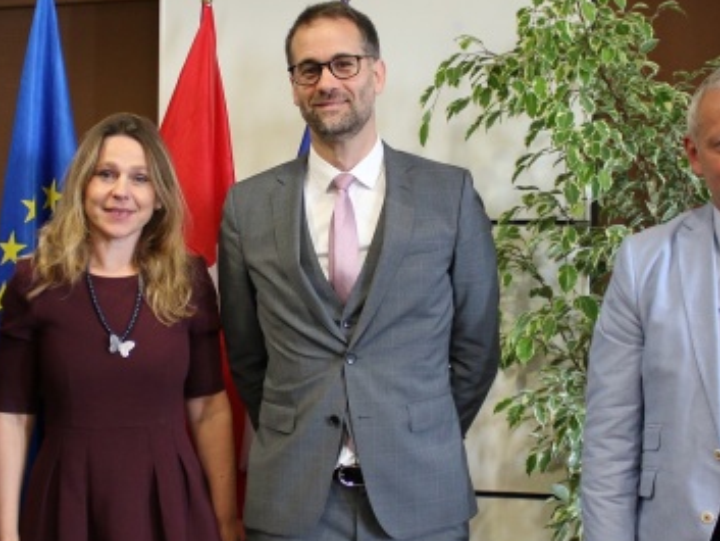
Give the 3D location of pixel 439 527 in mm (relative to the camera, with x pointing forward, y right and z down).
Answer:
(2077, 150, 486)

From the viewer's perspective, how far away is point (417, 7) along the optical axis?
3.22 meters

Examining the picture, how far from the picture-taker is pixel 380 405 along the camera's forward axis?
2.05 metres

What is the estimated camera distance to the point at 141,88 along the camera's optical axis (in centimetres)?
374

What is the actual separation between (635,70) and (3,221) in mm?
1670

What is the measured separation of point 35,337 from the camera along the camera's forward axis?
2129 millimetres

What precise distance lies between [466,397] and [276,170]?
0.61m

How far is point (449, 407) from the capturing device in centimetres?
215

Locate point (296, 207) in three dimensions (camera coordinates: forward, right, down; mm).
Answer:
(2150, -125, -124)

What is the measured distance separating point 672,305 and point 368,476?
2.04 ft

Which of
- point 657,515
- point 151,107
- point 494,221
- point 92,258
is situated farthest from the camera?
point 151,107

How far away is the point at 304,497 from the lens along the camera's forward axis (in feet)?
6.66

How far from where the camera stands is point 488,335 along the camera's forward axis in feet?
7.24

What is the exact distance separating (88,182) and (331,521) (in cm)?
82

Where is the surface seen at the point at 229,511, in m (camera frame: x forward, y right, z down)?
(2.23, -0.27, 0.49)

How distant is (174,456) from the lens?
2.10 meters

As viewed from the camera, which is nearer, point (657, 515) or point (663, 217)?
point (657, 515)

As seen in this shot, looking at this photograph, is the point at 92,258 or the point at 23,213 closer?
the point at 92,258

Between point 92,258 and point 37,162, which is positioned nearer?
point 92,258

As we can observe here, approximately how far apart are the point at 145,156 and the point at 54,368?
1.51 feet

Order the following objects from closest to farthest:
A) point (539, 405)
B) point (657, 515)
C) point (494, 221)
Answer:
point (657, 515), point (539, 405), point (494, 221)

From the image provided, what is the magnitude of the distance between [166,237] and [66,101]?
0.97 meters

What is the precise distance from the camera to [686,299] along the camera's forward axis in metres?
1.85
